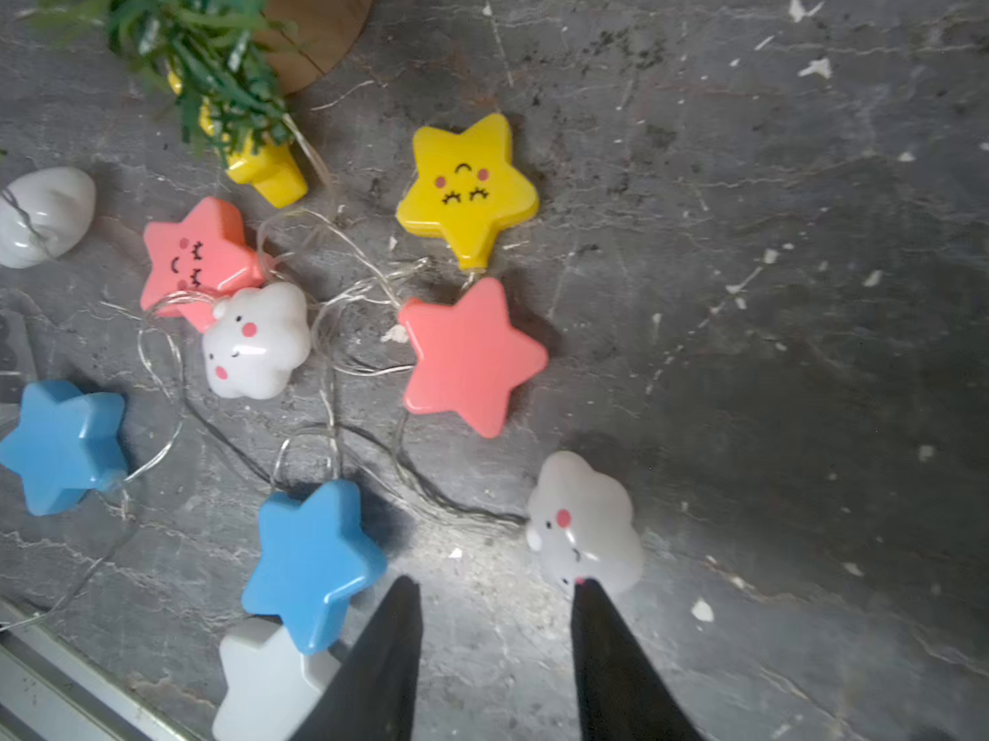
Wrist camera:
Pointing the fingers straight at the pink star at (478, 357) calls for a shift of 0.01m left and 0.01m up.
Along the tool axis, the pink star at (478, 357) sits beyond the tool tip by 0.09m.
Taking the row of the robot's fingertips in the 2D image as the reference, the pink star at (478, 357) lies above it.
